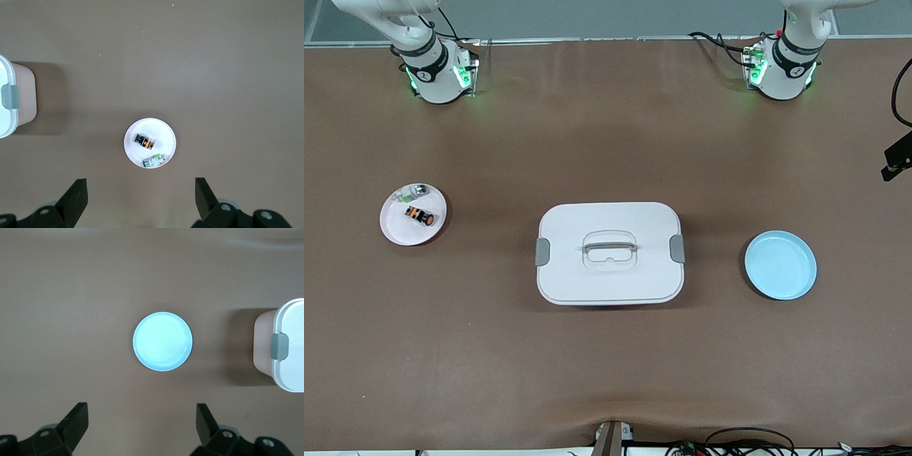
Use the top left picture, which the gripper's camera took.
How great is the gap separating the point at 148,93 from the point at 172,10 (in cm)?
28.8

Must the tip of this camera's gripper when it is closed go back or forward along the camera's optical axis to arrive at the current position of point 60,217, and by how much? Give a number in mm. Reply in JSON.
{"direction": "back", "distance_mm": 58}

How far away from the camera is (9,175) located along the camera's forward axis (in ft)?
2.258

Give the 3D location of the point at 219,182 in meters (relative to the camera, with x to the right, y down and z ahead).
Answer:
(0.250, 0.255, 0.687)

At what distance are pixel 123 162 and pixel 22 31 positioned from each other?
570mm

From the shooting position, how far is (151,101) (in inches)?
25.49

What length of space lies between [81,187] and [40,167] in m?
0.674

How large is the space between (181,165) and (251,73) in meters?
0.406

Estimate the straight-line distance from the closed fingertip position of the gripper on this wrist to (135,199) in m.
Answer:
0.598

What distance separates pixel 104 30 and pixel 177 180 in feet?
1.947

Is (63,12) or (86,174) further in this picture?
(86,174)

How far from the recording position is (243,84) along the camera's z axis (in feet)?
2.088

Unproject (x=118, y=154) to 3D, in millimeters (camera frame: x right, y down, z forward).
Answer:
(-129, 144, 674)

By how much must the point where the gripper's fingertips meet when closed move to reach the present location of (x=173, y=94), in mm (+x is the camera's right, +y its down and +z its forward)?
(81, -130, 480)

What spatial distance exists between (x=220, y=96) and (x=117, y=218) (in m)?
0.605

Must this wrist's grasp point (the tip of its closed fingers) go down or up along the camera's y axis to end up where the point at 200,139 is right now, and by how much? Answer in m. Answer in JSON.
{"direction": "down", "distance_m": 0.029}

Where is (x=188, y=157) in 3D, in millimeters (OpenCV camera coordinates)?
(129, 155, 674)

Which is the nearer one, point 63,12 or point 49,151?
point 63,12

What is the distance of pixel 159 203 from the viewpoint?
0.700 meters

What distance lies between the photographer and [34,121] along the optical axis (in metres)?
0.659

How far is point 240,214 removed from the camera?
103mm

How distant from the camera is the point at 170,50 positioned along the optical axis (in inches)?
24.51

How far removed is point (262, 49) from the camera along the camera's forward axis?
620 mm

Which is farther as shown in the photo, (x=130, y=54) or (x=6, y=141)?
(x=6, y=141)

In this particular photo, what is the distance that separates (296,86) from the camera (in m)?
0.636
